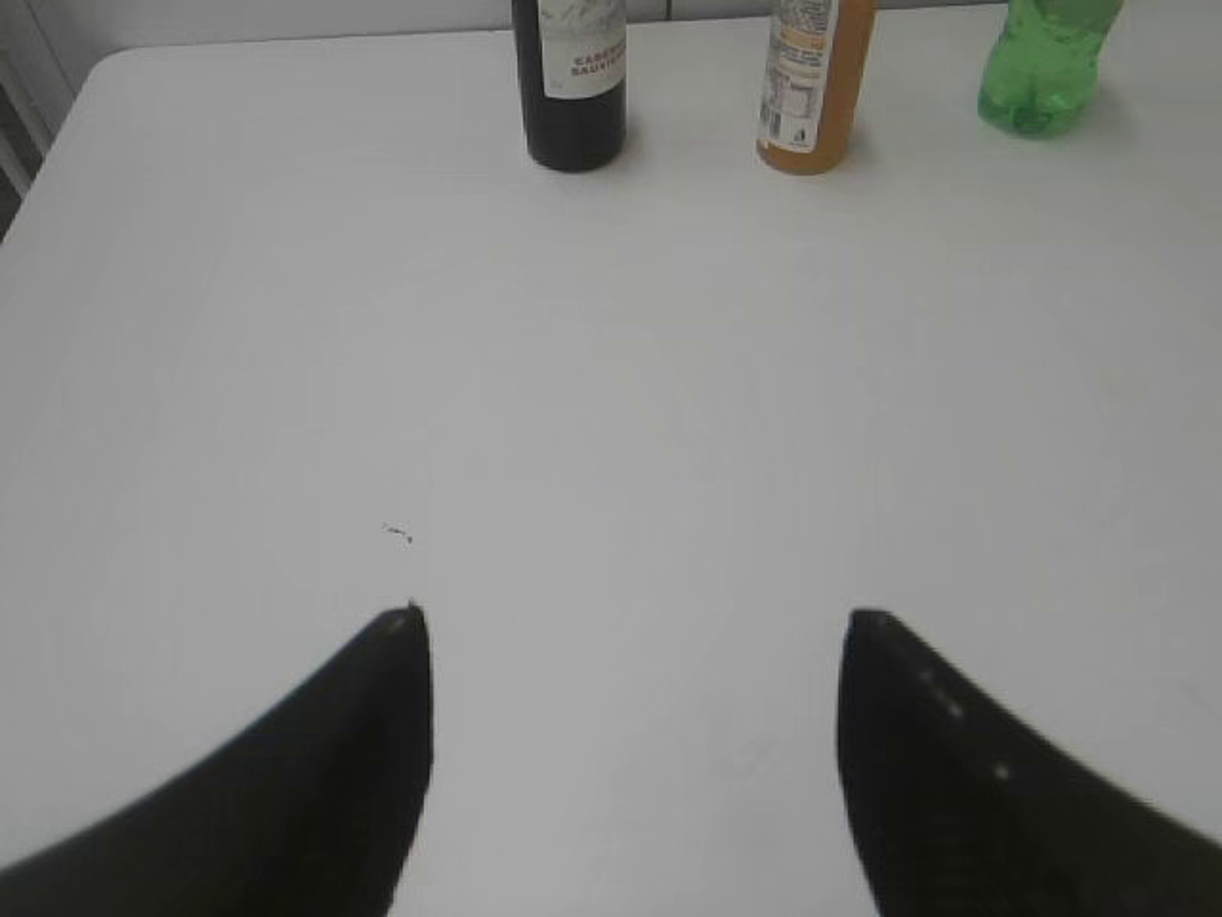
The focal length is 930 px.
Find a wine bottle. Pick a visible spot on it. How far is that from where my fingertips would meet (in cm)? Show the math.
Where the fingertips would meet: at (634, 685), depth: about 12.0 cm
Wine bottle: at (569, 39), depth: about 48.3 cm
Forward = object depth - fingertip depth = 48.3 - 12.0 = 36.3 cm
Right of the fingertips: about -2.6 cm
Down from the fingertips: about -23.4 cm
Straight-line distance = sqrt(forward^2 + right^2 + down^2) = sqrt(36.3^2 + (-2.6)^2 + (-23.4)^2) = 43.3 cm
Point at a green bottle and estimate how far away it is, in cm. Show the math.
Pixel: (1041, 75)
Edges: (998, 44), (1096, 75)
Size in the image = sqrt((1096 - 998)^2 + (75 - 44)^2) = 103 px
Physical size: about 5.6 cm
Depth = focal length * physical size / size in the image = 930 * 5.6 / 103 = 50.6 cm
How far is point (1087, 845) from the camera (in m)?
0.070
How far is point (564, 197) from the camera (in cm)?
53.4
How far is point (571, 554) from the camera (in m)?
0.382
